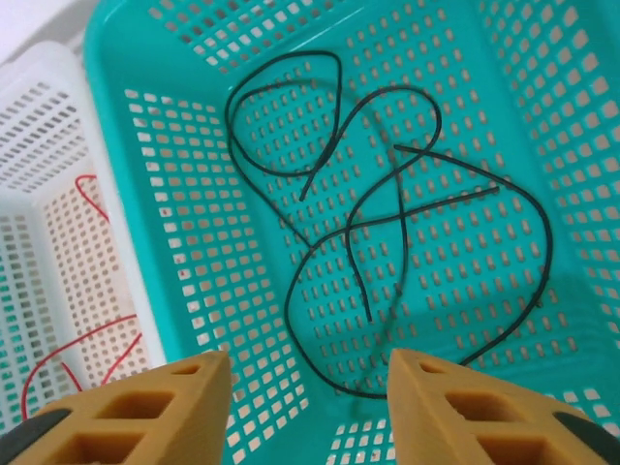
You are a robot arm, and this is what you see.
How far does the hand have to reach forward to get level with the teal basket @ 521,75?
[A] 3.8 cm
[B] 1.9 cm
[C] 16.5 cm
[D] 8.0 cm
C
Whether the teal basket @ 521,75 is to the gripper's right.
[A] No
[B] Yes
B
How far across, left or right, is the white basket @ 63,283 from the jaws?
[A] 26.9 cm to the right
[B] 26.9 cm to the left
B
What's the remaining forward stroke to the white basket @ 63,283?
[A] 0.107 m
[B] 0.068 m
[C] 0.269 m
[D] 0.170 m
C
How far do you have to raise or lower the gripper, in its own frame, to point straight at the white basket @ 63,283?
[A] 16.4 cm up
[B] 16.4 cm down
B
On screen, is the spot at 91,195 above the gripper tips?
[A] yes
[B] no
A
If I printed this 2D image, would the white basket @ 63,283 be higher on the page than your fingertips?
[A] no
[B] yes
B
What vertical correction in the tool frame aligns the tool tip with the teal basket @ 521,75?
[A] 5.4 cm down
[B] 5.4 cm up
B
